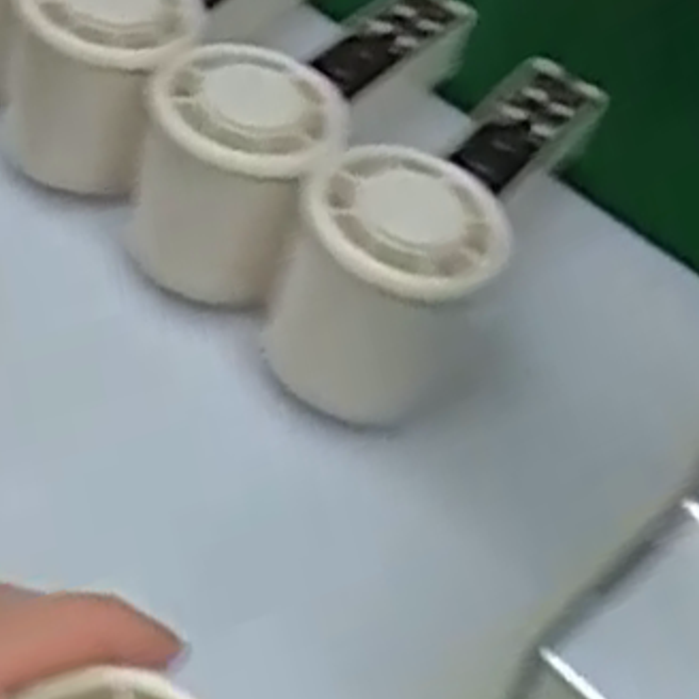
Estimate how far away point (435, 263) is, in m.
0.42
